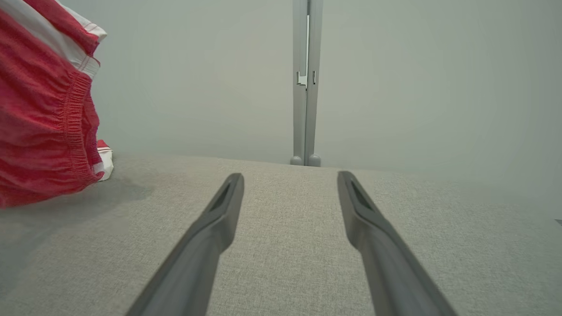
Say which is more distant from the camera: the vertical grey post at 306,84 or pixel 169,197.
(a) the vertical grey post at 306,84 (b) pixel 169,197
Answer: (a)
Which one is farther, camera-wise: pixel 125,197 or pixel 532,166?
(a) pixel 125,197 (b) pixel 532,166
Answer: (b)
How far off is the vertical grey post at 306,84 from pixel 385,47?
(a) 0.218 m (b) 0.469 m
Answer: (a)
